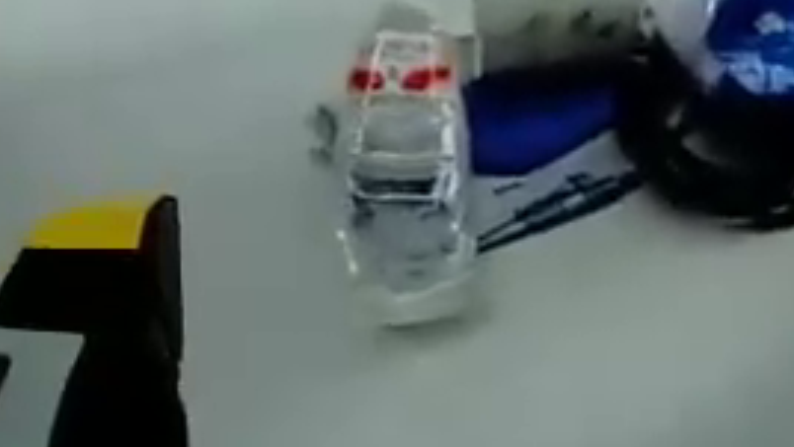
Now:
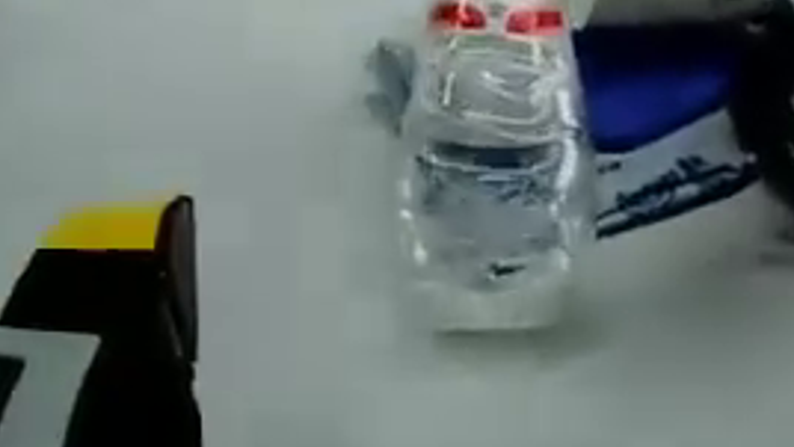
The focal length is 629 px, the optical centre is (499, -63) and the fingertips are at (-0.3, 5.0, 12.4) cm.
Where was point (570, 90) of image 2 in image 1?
[456, 129]
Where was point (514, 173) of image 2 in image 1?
[426, 198]
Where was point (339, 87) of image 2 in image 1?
[288, 143]
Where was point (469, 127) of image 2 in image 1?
[381, 165]
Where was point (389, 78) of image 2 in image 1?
[326, 133]
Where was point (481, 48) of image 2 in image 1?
[384, 104]
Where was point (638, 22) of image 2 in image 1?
[526, 66]
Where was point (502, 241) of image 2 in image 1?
[416, 251]
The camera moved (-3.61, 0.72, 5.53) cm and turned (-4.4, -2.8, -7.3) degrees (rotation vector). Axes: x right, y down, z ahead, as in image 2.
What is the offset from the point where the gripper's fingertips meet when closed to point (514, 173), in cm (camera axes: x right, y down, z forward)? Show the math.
In image 1: (426, 198)
Lens distortion: too large to triangulate
Estimated depth: about 17.6 cm
Right of the camera: about 0.4 cm
Down from the camera: about 6.9 cm
Offset = (right, down, depth) - fingertips = (0.4, 6.9, 17.6) - (-0.3, 5.0, 12.4) = (0.7, 1.9, 5.2) cm
Would closing now pinch that exact spot? no
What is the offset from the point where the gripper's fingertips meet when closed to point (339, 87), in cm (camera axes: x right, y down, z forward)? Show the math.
In image 1: (288, 143)
Lens distortion: too large to triangulate
Estimated depth: about 25.7 cm
Right of the camera: about -6.8 cm
Down from the camera: about 6.4 cm
Offset = (right, down, depth) - fingertips = (-6.8, 6.4, 25.7) - (-0.3, 5.0, 12.4) = (-6.5, 1.4, 13.3) cm
Would closing now pinch that exact spot? no
